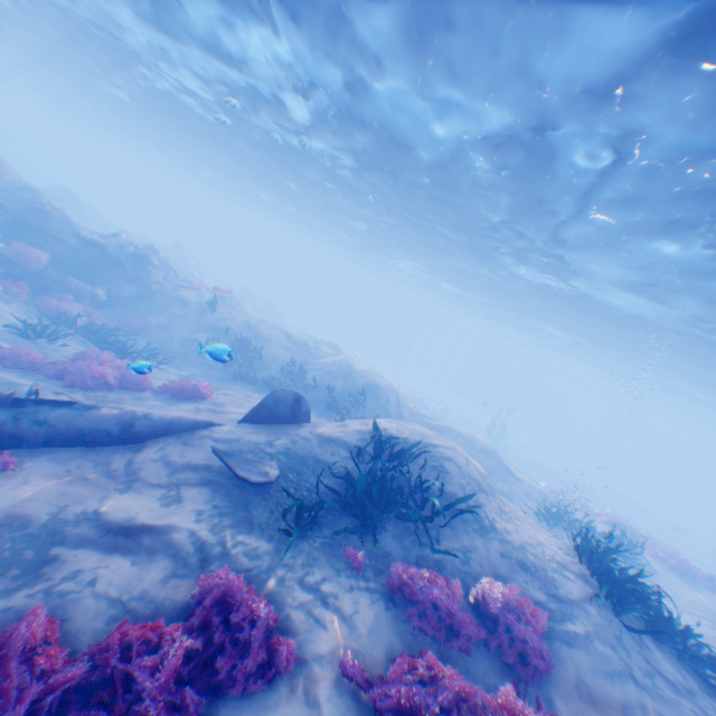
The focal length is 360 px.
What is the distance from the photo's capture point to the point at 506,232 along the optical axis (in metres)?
18.7

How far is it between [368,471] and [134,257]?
1784cm

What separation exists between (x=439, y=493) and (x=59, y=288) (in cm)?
1744

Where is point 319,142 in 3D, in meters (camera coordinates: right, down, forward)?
(-2.02, -11.26, 18.72)

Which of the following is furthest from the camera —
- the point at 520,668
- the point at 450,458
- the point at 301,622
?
the point at 450,458

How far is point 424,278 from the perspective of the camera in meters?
39.9

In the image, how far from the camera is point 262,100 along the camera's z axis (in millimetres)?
17094

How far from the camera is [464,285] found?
1362 inches

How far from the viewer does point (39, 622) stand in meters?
3.85

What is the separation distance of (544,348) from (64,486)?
171 feet

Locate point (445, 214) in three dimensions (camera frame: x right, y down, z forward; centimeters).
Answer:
(493, -807, 2009)

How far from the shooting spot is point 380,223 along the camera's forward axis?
27.5 metres

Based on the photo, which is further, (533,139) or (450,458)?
(533,139)

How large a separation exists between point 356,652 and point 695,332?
24.8 m

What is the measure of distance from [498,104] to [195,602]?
13.6 m

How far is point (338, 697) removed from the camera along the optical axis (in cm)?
405

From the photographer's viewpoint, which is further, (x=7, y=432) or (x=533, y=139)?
(x=533, y=139)

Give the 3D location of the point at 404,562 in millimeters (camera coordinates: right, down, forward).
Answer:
(776, 3413, 5984)

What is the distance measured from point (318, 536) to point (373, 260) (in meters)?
40.7

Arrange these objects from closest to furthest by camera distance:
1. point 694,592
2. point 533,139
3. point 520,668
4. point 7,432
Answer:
point 520,668
point 7,432
point 533,139
point 694,592

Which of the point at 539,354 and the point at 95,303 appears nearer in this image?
the point at 95,303

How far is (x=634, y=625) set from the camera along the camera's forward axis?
6828 millimetres

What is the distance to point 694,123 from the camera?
8.34m
